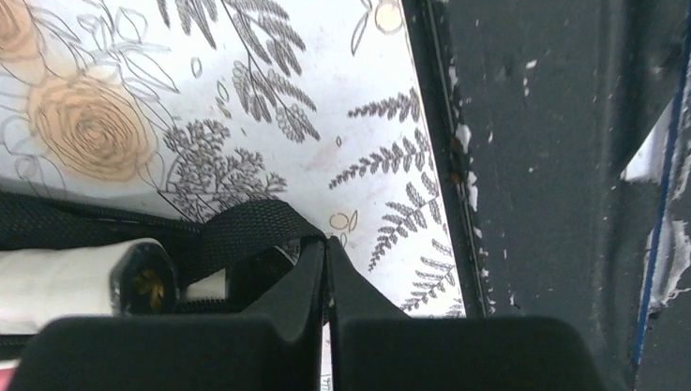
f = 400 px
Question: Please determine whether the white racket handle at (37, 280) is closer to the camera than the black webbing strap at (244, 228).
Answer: Yes.

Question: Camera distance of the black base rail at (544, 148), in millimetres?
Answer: About 130 mm from the camera.

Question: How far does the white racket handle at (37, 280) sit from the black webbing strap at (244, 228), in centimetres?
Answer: About 6.2 cm apart.

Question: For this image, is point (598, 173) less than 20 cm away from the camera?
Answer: Yes.

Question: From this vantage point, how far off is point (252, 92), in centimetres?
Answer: Estimated at 12.3 cm.

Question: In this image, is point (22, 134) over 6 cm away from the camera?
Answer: Yes.

